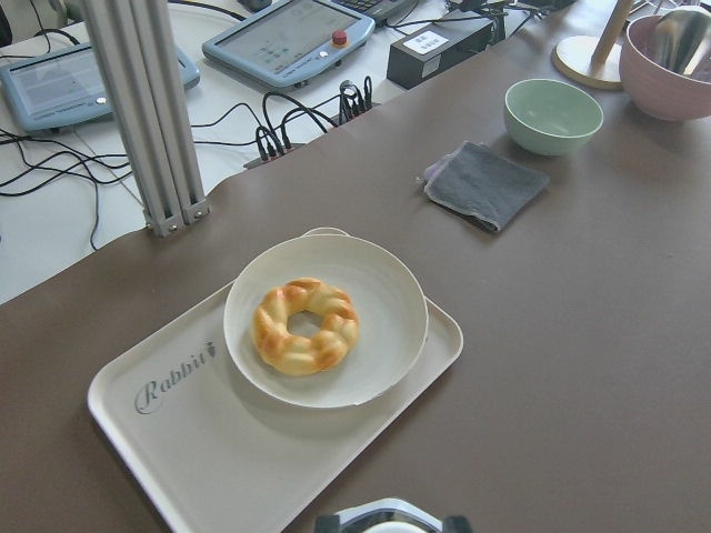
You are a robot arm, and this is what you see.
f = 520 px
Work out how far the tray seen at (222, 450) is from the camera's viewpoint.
45.2 cm.
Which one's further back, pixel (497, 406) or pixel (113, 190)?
Pixel (113, 190).
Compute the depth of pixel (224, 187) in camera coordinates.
65.1 cm.
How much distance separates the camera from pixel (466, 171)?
69.2 cm.
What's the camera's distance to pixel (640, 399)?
51.3 cm.
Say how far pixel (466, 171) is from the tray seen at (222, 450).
45.9 cm.
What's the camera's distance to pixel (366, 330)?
53.1 cm.
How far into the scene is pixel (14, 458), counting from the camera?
43.7 cm.
